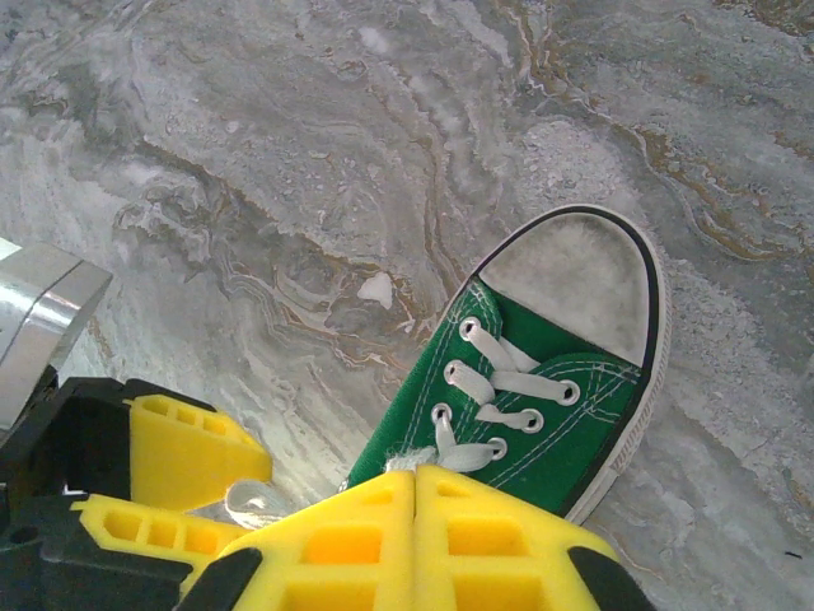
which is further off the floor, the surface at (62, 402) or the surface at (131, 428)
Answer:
surface at (62, 402)
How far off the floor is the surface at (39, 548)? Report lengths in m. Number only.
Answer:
0.125
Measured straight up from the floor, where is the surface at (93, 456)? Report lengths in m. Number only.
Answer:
0.077
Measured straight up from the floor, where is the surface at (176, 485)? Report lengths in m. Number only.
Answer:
0.052
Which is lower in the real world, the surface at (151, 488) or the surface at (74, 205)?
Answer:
surface at (74, 205)
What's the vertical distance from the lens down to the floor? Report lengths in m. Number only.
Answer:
0.225
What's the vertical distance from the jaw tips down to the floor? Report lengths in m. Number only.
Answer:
0.131
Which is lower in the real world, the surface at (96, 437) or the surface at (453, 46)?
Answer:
surface at (453, 46)
